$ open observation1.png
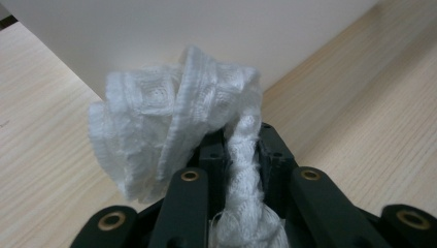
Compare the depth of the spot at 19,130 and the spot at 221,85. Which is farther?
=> spot at 19,130
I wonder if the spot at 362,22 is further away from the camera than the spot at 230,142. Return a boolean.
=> true
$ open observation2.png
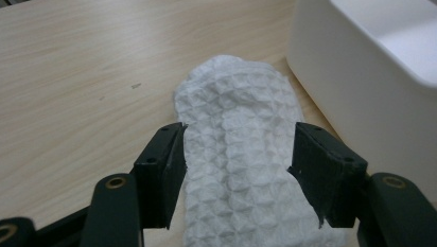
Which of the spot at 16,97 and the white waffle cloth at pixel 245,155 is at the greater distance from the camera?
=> spot at 16,97
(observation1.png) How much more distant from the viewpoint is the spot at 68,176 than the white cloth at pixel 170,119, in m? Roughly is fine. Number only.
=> 0.08
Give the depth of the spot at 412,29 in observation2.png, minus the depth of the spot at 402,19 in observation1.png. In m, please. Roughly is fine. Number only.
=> 0.05
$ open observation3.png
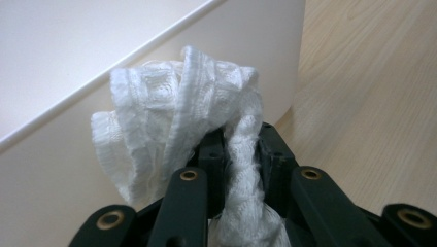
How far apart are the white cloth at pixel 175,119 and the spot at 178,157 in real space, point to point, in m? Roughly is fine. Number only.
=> 0.02
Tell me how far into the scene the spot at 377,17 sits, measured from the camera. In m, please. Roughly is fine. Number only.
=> 0.26
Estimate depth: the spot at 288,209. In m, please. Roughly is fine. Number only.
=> 0.07
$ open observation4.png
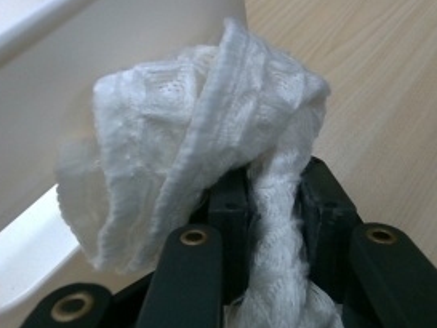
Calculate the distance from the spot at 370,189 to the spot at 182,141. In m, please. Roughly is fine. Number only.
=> 0.14
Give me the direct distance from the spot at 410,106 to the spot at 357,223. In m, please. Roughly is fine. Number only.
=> 0.17
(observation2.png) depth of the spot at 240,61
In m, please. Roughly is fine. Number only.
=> 0.18
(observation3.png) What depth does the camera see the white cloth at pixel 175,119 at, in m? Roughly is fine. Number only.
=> 0.08
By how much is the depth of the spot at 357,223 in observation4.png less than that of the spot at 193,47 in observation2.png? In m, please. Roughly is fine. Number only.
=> 0.17
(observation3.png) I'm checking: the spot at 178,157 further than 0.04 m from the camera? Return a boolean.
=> true
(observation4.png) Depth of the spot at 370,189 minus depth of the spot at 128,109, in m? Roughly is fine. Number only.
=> 0.11
